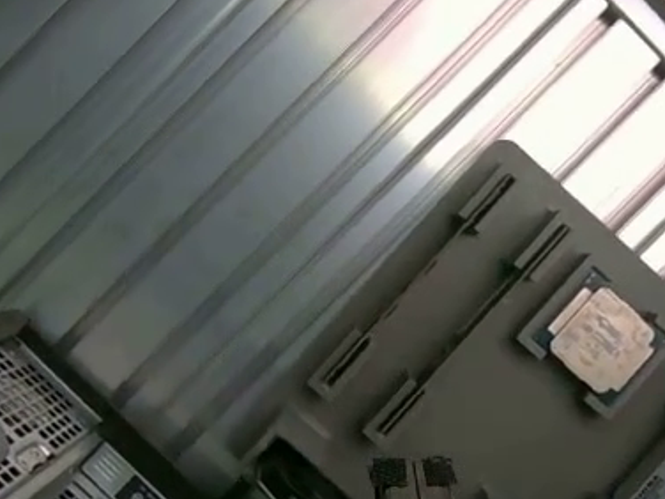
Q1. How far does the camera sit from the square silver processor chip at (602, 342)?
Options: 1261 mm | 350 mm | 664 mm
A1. 350 mm

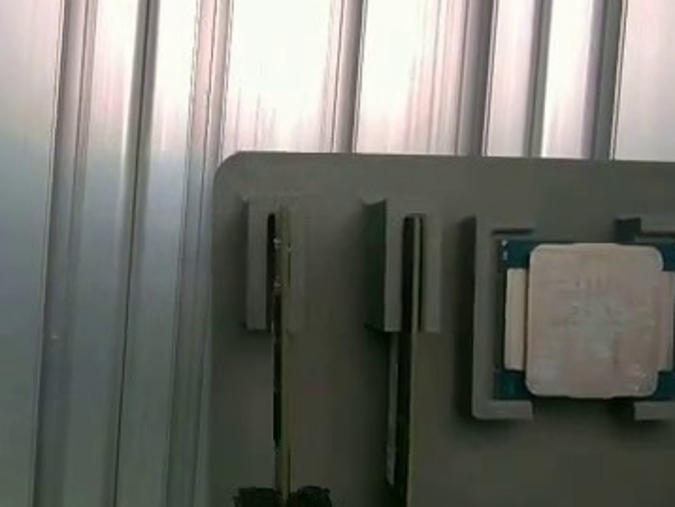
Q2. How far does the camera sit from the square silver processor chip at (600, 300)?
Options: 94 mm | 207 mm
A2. 207 mm

